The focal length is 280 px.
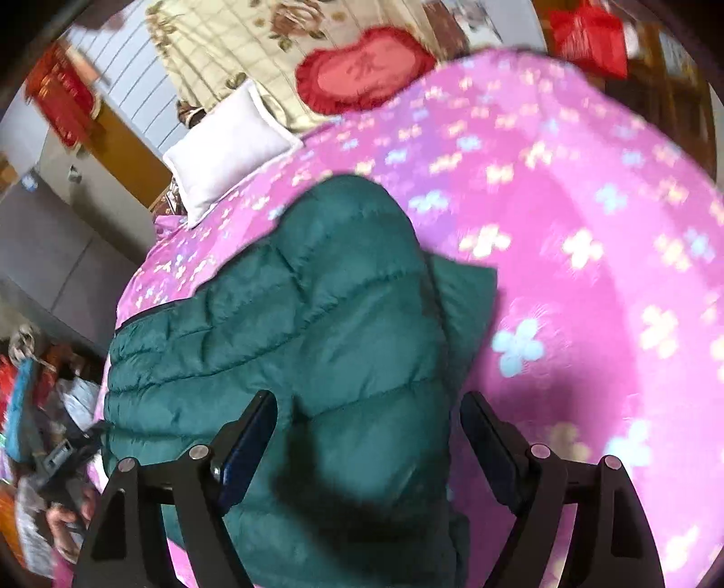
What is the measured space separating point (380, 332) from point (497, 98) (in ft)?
1.855

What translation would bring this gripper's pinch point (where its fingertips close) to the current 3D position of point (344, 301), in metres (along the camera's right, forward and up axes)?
(-0.011, 0.001, 0.046)

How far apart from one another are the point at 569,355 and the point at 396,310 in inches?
5.21

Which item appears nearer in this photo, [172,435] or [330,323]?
[330,323]

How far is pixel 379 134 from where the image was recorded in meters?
0.453

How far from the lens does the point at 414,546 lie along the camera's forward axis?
76 millimetres

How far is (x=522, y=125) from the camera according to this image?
294 millimetres

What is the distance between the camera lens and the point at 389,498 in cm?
8.6

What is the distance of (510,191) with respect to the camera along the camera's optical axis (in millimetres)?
242

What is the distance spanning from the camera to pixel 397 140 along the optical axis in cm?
40.5

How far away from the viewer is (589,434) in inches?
4.73

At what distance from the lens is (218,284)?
20.8 centimetres

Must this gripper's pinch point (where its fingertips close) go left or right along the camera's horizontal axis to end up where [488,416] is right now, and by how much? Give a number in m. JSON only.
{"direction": "right", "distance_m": 0.043}

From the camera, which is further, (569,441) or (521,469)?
(569,441)

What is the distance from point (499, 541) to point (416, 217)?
0.969 feet

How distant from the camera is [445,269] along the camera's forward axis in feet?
0.523

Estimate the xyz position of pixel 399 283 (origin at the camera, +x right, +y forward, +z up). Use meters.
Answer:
(0.016, 0.124, 0.017)

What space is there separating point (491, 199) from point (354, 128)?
0.453 m

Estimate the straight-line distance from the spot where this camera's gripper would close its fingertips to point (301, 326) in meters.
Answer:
0.051

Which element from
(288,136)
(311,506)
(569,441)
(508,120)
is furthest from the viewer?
(288,136)

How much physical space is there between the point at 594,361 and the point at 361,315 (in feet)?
0.524

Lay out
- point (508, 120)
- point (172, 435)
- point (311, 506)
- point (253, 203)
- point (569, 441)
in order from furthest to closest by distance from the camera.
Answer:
point (253, 203)
point (508, 120)
point (172, 435)
point (569, 441)
point (311, 506)

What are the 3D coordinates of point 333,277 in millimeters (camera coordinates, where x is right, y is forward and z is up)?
(-15, 136, 21)

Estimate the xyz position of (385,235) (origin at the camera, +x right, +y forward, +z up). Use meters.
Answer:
(0.011, 0.138, 0.043)

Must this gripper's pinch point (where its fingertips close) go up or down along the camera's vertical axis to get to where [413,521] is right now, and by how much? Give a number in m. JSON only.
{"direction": "down", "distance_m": 0.036}

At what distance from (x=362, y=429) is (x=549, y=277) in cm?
18.4
